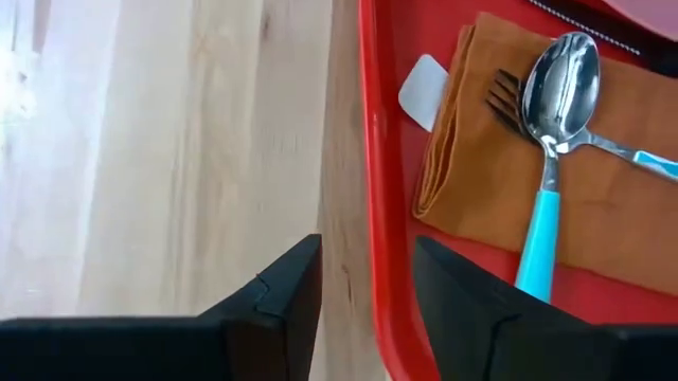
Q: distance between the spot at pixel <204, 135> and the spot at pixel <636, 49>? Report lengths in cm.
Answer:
26.2
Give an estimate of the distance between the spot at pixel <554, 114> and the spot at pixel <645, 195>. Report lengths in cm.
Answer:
6.8
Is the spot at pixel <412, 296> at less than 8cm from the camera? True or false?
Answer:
False
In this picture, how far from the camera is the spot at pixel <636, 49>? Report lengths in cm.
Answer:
20.1
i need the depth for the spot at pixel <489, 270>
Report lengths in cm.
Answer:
19.1
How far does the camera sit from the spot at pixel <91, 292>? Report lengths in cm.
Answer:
19.5
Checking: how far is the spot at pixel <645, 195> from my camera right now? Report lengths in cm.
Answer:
18.7
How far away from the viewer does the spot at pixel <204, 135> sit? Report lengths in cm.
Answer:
20.6
